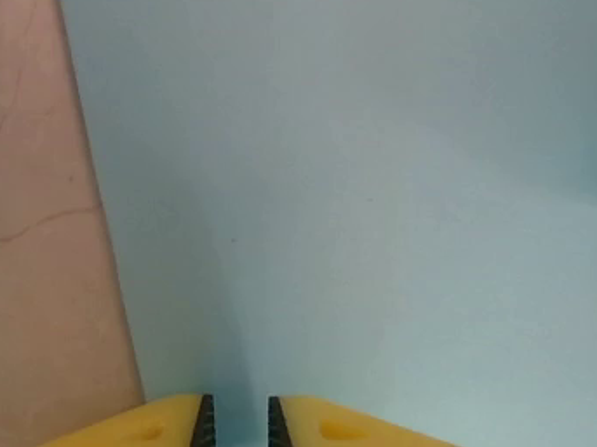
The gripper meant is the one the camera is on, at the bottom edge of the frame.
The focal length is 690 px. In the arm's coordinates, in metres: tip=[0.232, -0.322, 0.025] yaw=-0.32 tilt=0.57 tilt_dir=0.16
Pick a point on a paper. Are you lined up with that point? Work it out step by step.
Paper: at (420, 100)
Spot straight below the gripper: (224, 413)
Offset right in the picture ≈ 0.033 m
Offset up in the picture ≈ 0.043 m
Picture right, in the arm's axes = (cos(yaw), sin(yaw)) = (cos(-0.32), sin(-0.32)) = (0.949, -0.315)
Picture up, in the arm's axes = (-sin(yaw), cos(yaw)) = (0.315, 0.949)
Move = offset right × picture right + offset up × picture up = 0.033 × (0.949, -0.315) + 0.043 × (0.315, 0.949) = (0.045, 0.030) m
Target = tip + move = (0.232, -0.322) + (0.045, 0.030) = (0.277, -0.292) m
Distance to move = √(0.045² + 0.030²) = 0.054 m
Lined up (within 0.02 m)? 0.054 ≥ 0.02, so no
